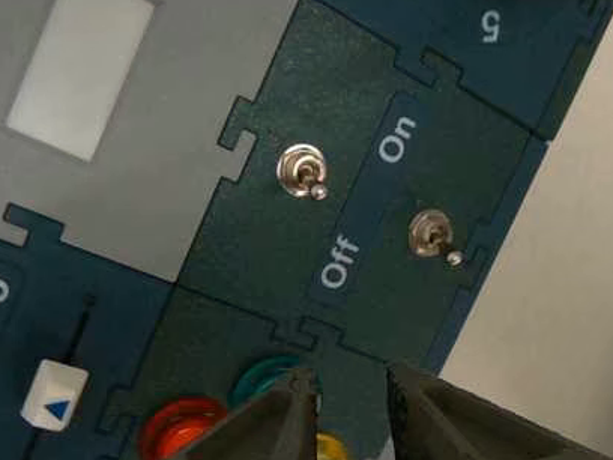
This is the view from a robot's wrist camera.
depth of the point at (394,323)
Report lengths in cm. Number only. 23.6
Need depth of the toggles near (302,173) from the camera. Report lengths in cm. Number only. 21.3
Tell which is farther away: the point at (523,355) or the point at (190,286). point at (523,355)
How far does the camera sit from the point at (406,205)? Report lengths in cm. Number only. 22.8
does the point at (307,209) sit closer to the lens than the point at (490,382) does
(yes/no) yes
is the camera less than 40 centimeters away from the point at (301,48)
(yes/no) yes
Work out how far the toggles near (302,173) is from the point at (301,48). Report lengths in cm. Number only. 3.9
